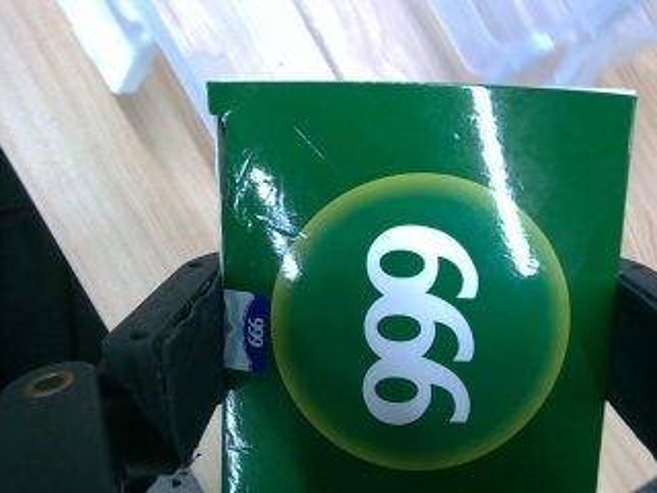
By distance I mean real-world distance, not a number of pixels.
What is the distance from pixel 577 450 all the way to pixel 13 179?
1.272 ft

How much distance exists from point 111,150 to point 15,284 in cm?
13.5

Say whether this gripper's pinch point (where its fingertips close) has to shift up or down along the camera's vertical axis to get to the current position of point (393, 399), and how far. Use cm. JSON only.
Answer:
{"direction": "down", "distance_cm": 2.1}

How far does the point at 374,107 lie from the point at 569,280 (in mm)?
48

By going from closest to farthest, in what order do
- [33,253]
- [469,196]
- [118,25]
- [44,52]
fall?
[469,196]
[118,25]
[44,52]
[33,253]

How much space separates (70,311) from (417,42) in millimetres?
337

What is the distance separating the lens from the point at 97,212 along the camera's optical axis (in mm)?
305

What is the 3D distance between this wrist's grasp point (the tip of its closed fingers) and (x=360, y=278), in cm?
3.1

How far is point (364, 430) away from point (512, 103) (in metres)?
0.066

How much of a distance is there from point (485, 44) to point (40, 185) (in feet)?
1.032

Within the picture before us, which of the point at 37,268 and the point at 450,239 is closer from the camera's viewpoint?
the point at 450,239

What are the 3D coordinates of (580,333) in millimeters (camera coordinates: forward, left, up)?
(80, -47, -16)

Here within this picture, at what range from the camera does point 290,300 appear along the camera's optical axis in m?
0.085

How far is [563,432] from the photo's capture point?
0.082m

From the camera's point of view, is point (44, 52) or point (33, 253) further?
point (33, 253)

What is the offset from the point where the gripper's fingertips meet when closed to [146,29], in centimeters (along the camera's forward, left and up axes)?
(10.5, 10.3, 11.0)

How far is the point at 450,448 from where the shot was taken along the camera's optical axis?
0.275 ft

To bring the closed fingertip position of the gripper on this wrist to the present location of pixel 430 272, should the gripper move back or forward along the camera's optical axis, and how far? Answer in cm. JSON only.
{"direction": "back", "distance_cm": 3.0}

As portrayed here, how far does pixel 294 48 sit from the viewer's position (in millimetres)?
305

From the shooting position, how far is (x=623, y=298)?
0.077 metres

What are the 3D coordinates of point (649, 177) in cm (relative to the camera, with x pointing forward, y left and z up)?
(29.6, -22.8, 4.9)

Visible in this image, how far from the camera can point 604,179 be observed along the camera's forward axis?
0.249 ft

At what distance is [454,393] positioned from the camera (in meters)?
0.083

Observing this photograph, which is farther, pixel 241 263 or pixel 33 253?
pixel 33 253

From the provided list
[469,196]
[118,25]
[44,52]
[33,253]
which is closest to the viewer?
[469,196]

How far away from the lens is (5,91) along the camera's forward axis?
0.309 m

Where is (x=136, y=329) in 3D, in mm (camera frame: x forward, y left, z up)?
(69, 29, -13)
